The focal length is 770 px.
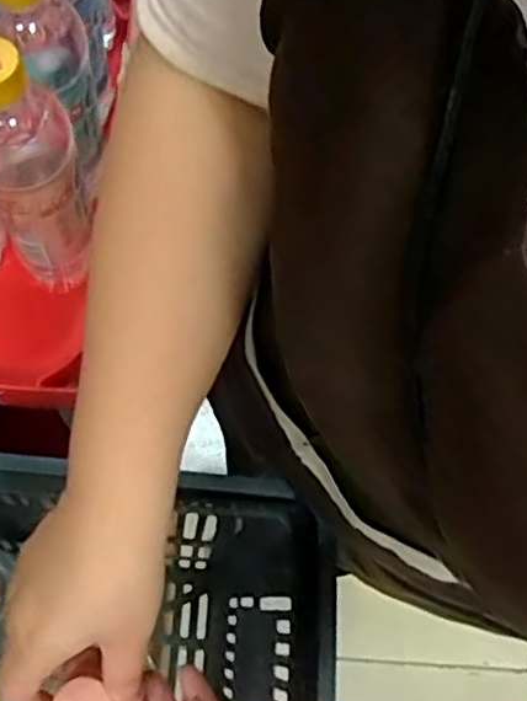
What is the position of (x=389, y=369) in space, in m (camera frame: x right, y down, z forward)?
(0.036, 0.006, 0.239)

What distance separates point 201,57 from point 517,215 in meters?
0.167

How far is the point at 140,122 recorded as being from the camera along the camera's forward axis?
0.304 m

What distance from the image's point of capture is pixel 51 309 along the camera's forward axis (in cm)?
54.5

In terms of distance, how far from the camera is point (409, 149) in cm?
19.6

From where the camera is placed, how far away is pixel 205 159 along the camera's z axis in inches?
12.05

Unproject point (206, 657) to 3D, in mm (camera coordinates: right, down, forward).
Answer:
(-54, 266, 672)

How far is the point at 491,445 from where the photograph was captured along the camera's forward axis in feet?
0.648

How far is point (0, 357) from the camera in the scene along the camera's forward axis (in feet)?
1.708

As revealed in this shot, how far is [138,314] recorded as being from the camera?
1.036ft

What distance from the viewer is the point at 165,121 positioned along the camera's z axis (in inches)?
11.86

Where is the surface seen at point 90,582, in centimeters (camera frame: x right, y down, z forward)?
(-7.5, 9.9, 32.3)

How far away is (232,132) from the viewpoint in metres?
0.306
